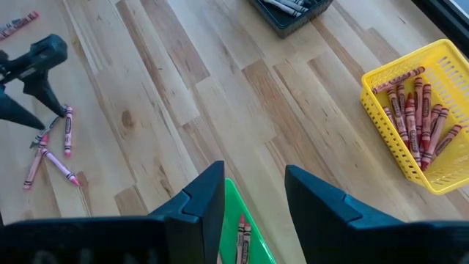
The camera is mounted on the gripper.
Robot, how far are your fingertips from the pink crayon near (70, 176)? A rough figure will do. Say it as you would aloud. fifteen inches
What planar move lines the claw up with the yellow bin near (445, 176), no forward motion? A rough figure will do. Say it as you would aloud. nine inches right, three inches down
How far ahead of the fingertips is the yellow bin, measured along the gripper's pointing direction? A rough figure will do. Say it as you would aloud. six inches
